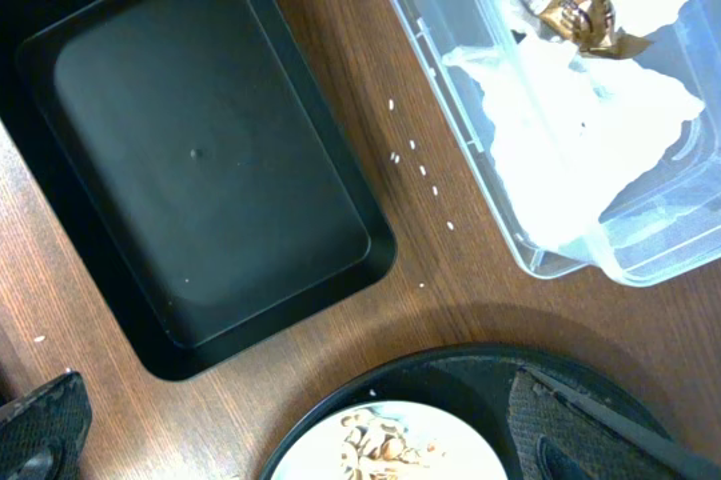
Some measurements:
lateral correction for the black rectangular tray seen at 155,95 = Left: 10 cm
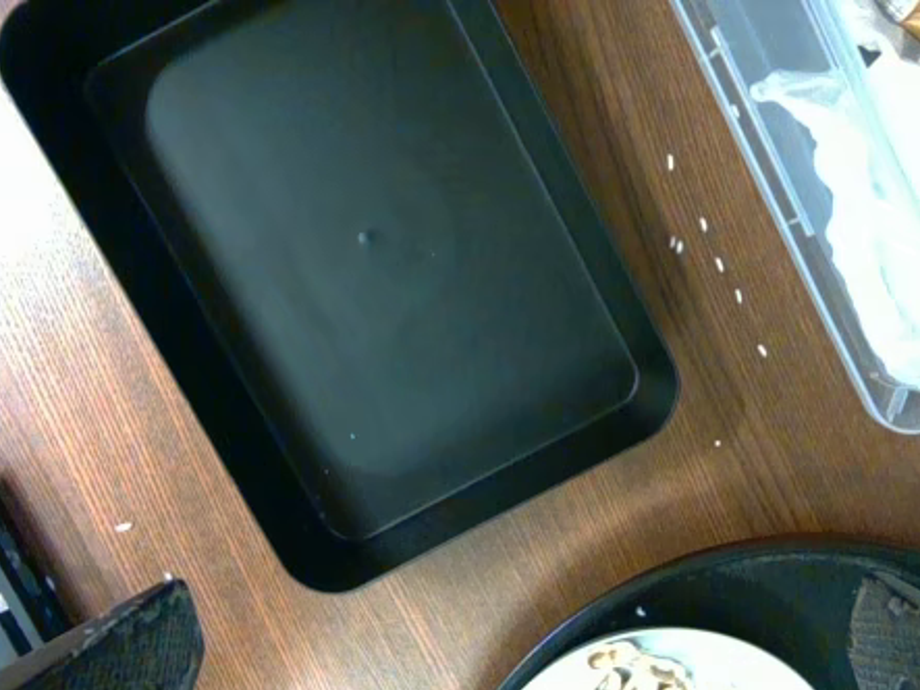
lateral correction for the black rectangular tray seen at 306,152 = Left: 10 cm
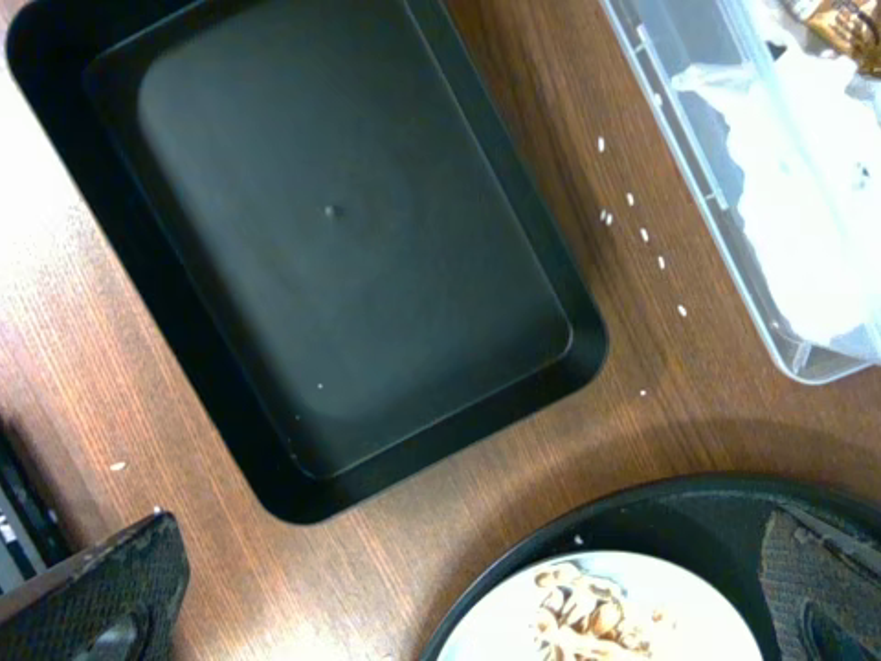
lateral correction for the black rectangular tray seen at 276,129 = Left: 10 cm
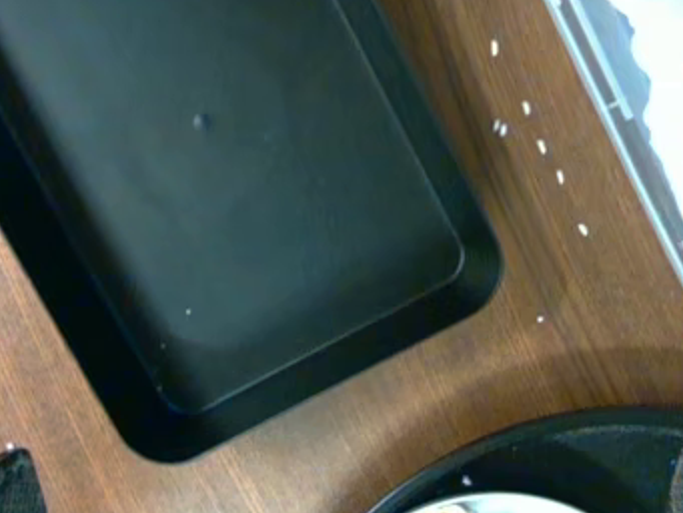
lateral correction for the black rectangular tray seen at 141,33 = Left: 10 cm
